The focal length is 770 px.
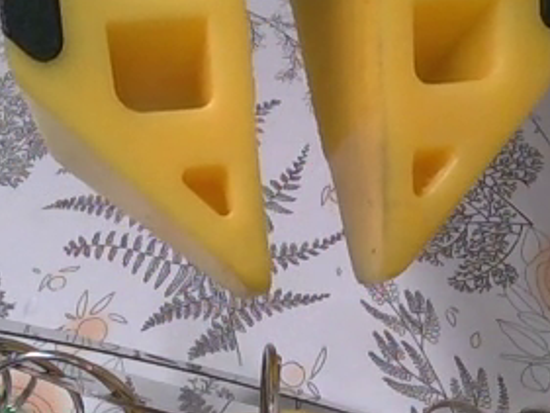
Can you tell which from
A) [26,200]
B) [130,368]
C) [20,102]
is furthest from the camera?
[20,102]

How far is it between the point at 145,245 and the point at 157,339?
0.038 metres

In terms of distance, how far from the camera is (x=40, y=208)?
0.284m

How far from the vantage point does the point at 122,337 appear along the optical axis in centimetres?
24.9

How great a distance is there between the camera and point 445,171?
0.090m

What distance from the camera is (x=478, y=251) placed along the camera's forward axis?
0.264 meters

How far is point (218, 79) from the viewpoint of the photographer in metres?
0.082

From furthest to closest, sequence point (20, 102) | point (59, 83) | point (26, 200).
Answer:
point (20, 102) > point (26, 200) > point (59, 83)

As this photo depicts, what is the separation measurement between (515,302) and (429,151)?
0.176 metres

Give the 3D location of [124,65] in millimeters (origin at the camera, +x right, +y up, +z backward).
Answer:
(-17, 16, -87)

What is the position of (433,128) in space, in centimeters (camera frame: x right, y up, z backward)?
(1.8, 0.9, -8.8)

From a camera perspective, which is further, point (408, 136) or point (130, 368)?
point (130, 368)

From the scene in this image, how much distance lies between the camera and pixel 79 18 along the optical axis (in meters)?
0.079

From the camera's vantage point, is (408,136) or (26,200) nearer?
(408,136)

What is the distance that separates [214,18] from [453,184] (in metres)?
0.034

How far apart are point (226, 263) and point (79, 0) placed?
0.032 metres

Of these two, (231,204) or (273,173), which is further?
(273,173)

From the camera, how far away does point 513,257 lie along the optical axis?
0.262 metres

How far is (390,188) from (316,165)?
0.204 metres

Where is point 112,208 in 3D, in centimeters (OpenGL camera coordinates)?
(-6.0, 0.0, -28.2)

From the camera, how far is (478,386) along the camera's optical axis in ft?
0.765

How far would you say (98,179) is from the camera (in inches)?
3.50
